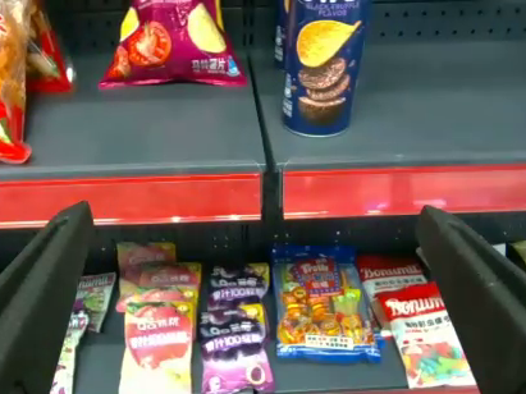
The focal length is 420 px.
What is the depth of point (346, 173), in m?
0.35
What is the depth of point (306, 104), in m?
0.38
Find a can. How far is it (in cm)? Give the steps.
Location: (324, 26)
Edge pixels: (284, 64), (359, 69)
Size in the image = √((359 - 284)² + (69 - 64)²) = 75 px
Actual size ≈ 6.5 cm
Distance from the camera = focal length · actual size / size in the image = 420 · 6.5 / 75 = 36.4 cm
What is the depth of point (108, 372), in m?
0.66
